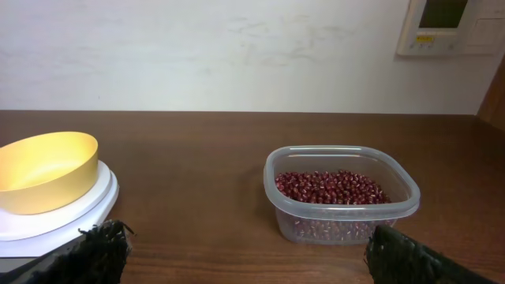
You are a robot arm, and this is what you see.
Question: Distance of the pale-yellow bowl near [50, 161] from the gripper fingertips?
Answer: 0.37 meters

Question: How far should I advance the hand so its fingertips are level with the white scale near [35, 233]?
Answer: 0.13 meters

Question: Give the horizontal offset in the image from the fingertips to the white scale near [35, 233].
Answer: Left 0.22 meters

